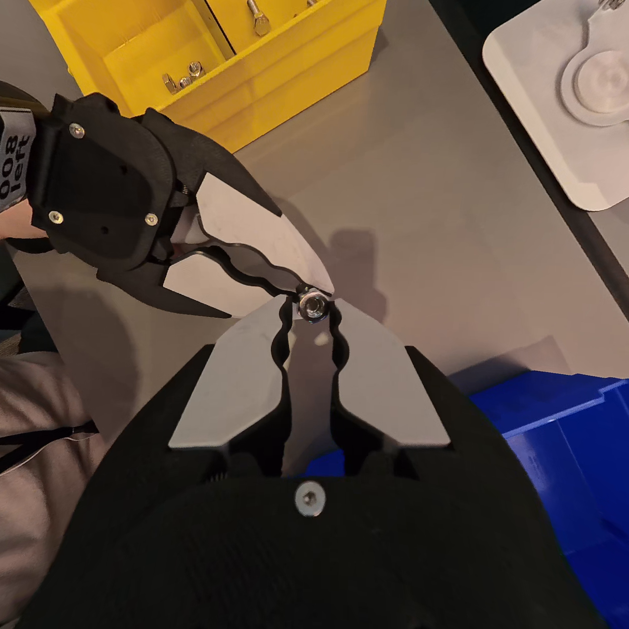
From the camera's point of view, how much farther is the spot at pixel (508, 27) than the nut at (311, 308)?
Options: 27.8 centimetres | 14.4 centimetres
14.4 centimetres
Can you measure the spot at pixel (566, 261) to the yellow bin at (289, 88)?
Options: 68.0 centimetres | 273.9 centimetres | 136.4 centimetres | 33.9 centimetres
33.9 centimetres
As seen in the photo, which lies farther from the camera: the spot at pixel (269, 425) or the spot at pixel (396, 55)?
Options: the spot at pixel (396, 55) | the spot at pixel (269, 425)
the spot at pixel (396, 55)
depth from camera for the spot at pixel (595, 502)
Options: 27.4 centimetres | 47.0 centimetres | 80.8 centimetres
27.4 centimetres
